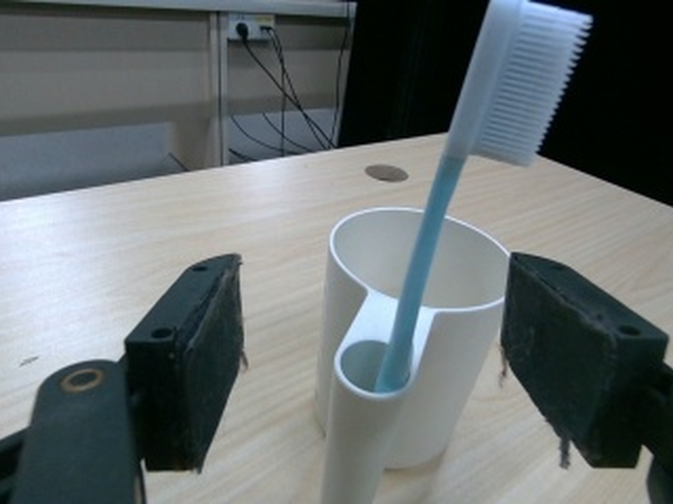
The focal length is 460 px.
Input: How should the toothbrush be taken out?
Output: Grip its handle gently and lift it along its tilt until it clears the holder.
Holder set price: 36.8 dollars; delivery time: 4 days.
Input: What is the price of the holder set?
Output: 36.8 dollars
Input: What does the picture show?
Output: A blue toothbrush with a clear bristled head stands in the side tube of a white cup on a light wooden table, between two dark gripper fingers.
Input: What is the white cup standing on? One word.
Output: Table
Input: Give the depth of the toothbrush at (440, 198) relative to the camera. Reply in plain English.
Output: Close to 9.4 cm.
